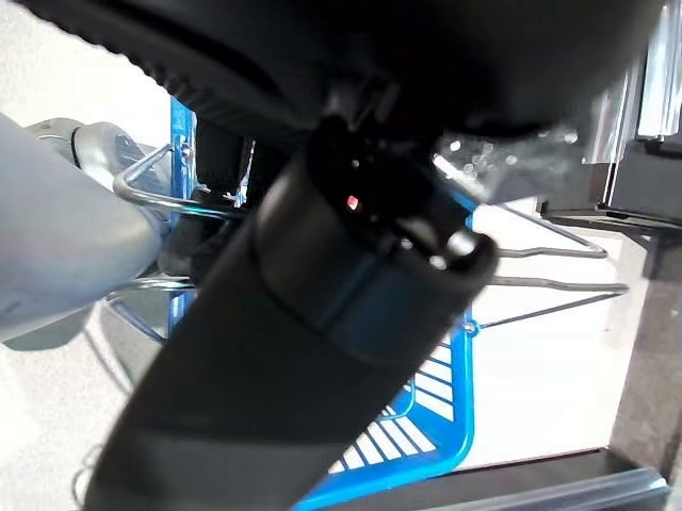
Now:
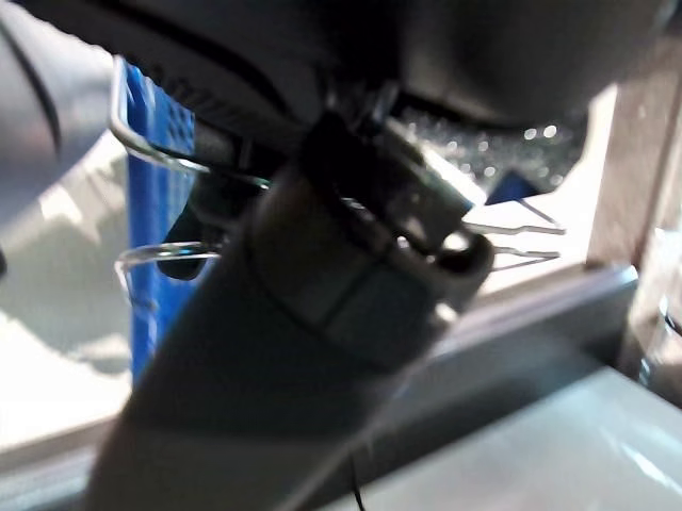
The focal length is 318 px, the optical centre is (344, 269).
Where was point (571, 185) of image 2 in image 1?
[597, 359]
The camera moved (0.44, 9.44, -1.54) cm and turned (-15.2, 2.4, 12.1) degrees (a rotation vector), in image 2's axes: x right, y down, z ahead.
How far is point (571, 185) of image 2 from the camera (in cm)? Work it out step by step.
Same point in image 1: (597, 359)
Lens distortion: small
Corrected for the turn = (597, 359) rotated by (15.2, -2.4, -12.1) degrees = (576, 221)
Parallax in y = 221 - 185 = 36 px
Pixels from centre = 221 - 269 = -48 px
Depth = (focal length * move down - pixels from centre * move ahead) / parallax = (318 * 9.44 - (-48) * (-1.54)) / 36 = (3001.92 - 73.92) / 36 = 2928 / 36 = 81.3 cm
